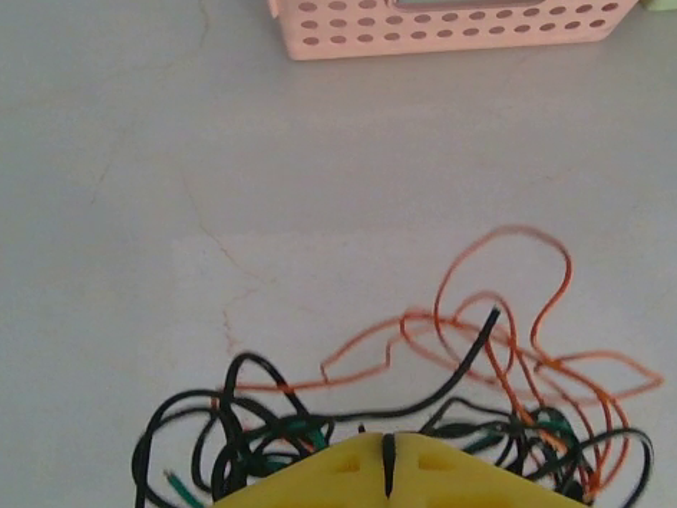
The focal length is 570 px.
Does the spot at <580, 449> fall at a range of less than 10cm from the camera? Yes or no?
No.
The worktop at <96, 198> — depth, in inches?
12.3in.
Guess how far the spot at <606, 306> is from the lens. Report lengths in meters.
0.292m.
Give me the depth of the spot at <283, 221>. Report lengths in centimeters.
30.8cm.
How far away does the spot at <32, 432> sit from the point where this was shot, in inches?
11.3in.
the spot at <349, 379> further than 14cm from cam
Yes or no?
Yes.
